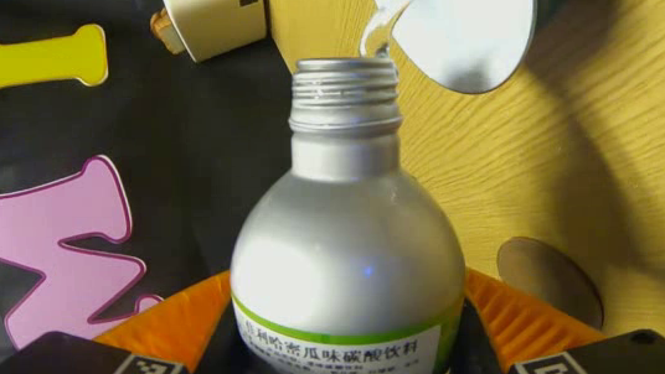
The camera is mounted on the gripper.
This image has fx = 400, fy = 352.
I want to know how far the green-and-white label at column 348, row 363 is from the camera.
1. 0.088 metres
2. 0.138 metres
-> 1
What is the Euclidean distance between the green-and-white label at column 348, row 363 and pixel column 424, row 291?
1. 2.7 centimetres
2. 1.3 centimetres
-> 1
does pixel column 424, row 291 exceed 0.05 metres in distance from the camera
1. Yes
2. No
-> 1
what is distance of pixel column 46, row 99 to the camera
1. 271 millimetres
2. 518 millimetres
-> 2
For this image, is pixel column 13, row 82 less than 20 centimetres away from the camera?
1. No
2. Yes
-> 1
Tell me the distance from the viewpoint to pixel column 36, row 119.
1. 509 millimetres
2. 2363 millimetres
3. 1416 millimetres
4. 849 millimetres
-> 1
